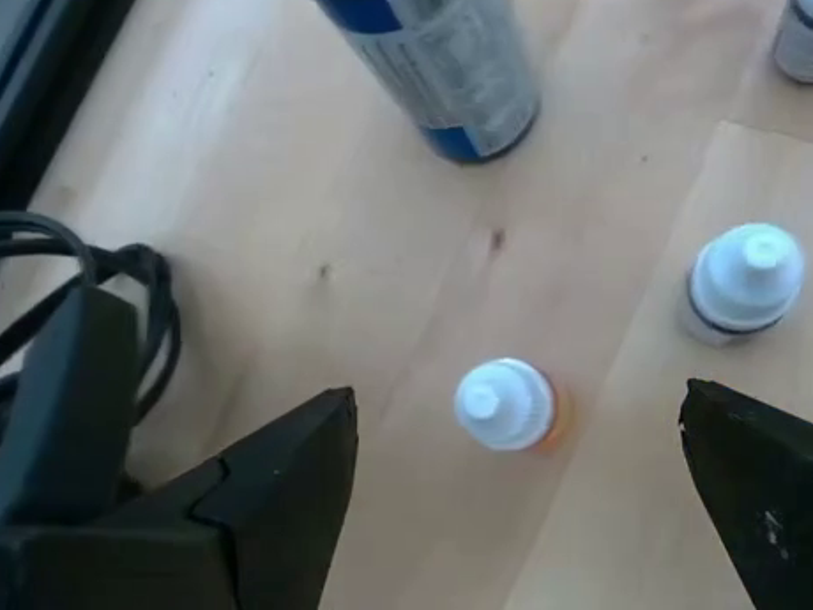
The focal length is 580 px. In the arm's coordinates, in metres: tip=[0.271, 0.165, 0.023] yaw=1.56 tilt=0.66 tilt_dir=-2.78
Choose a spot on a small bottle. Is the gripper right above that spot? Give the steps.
Small bottle: at (746, 273)
Spot straight below the gripper: (515, 397)
Gap right in the image ~ 0.041 m
Gap up in the image ~ 0.018 m
Image right, in the arm's axes = (cos(yaw), sin(yaw)) = (cos(1.56), sin(1.56)) = (0.011, 1.000)
Image up, in the arm's axes = (-sin(yaw), cos(yaw)) = (-1.000, 0.011)
Move = gap right * image right + gap up * image up = 0.041 * (0.011, 1.000) + 0.018 * (-1.000, 0.011) = (-0.018, 0.041) m
Target = tip + move = (0.271, 0.165) + (-0.018, 0.041) = (0.253, 0.206) m
Distance to move = sqrt((-0.018)**2 + 0.041**2) = 0.045 m
Lined up (within 0.02 m)? 0.045 >= 0.02, so no
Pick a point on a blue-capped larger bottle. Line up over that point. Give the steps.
Blue-capped larger bottle: at (428, 23)
Spot straight below the gripper: (515, 397)
Gap right in the image ~ -0.009 m
Gap up in the image ~ 0.064 m
Image right, in the arm's axes = (cos(yaw), sin(yaw)) = (cos(1.56), sin(1.56)) = (0.011, 1.000)
Image up, in the arm's axes = (-sin(yaw), cos(yaw)) = (-1.000, 0.011)
Move = gap right * image right + gap up * image up = -0.009 * (0.011, 1.000) + 0.064 * (-1.000, 0.011) = (-0.064, -0.008) m
Target = tip + move = (0.271, 0.165) + (-0.064, -0.008) = (0.207, 0.157) m
Distance to move = sqrt((-0.064)**2 + (-0.008)**2) = 0.064 m
Lined up to begin with (within 0.02 m)? 0.064 >= 0.02, so no
